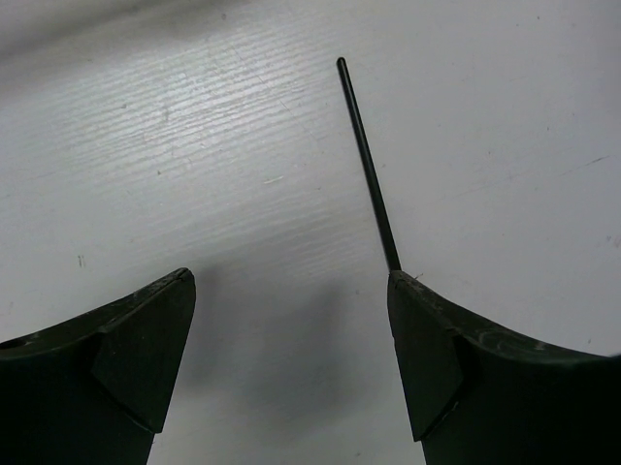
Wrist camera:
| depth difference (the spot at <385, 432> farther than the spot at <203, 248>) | 34 mm. |
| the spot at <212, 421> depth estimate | 210 mm. |
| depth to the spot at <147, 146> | 185 mm. |
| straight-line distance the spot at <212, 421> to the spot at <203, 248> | 98 mm. |
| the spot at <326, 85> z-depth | 197 mm. |
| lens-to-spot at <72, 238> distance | 184 mm. |
